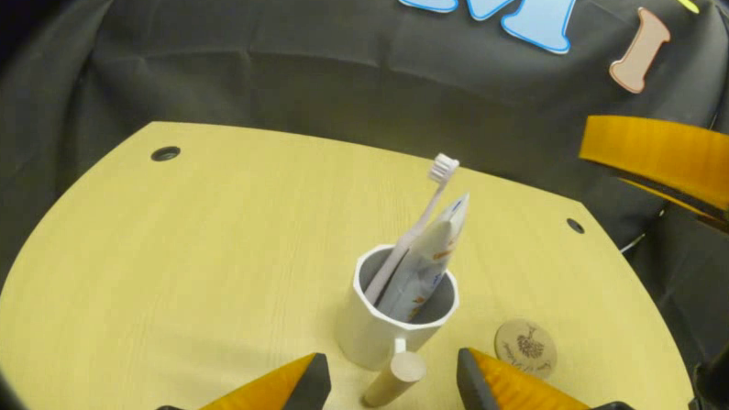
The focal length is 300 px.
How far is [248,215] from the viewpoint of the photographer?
360 mm

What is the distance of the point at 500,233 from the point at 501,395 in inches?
16.04

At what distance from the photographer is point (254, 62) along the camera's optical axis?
0.54 m

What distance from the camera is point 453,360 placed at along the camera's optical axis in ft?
0.77

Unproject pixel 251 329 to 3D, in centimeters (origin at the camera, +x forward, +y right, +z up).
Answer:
(22.5, -10.4, -12.2)

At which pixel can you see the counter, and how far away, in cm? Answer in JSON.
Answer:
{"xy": [178, 283], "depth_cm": 24.6}

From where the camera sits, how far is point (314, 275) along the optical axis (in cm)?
29.9

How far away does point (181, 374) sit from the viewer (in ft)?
0.55

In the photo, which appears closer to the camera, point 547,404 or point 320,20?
point 547,404

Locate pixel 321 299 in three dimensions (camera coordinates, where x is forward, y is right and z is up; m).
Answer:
(0.274, -0.044, -0.105)

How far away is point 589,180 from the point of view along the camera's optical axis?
648 millimetres

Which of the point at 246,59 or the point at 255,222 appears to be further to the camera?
the point at 246,59

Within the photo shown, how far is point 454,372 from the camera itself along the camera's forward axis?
0.22 metres

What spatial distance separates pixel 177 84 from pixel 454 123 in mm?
673

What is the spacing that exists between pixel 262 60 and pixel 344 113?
233mm

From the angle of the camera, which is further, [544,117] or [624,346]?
[544,117]

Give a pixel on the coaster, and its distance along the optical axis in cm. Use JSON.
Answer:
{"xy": [524, 348], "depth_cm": 25.7}

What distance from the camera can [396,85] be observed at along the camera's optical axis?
57.2cm

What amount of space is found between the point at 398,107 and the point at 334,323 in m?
0.51

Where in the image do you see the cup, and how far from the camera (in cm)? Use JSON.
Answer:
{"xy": [370, 329], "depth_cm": 18.2}

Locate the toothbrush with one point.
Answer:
[410,238]
